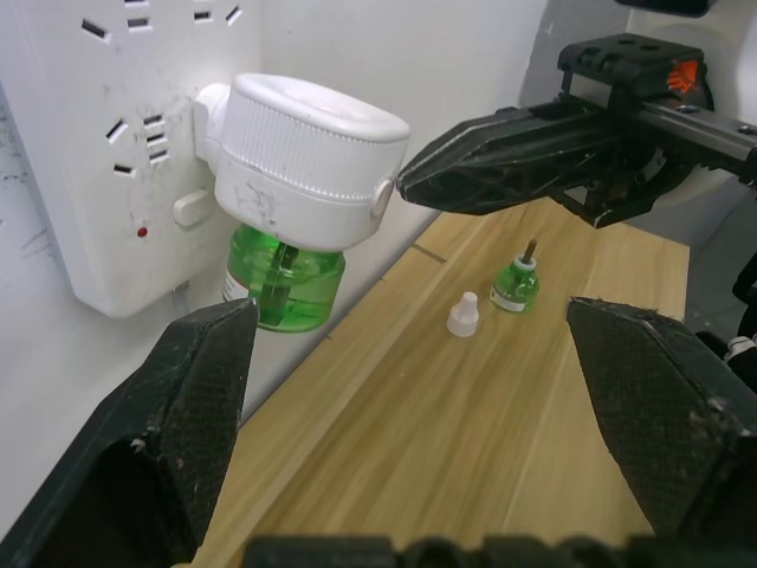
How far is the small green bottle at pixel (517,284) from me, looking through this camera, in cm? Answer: It's roughly 44.4 cm from the lens.
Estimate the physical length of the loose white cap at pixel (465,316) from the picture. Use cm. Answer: It's about 3.8 cm long.
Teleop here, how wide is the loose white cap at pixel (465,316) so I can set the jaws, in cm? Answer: 2.7 cm or so.
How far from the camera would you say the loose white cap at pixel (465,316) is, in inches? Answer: It's 16.6 in away.
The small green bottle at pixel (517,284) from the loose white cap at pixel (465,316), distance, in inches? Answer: Roughly 2.5 in.
